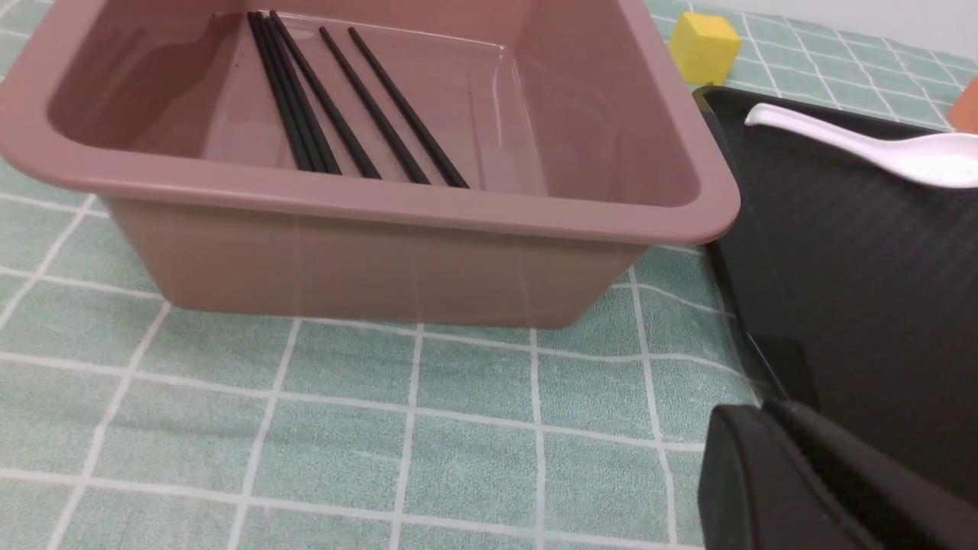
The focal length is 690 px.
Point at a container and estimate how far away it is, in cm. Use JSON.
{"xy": [382, 202], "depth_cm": 19.0}
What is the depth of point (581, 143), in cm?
32.8
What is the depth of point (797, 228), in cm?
37.6
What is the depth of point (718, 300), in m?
0.32
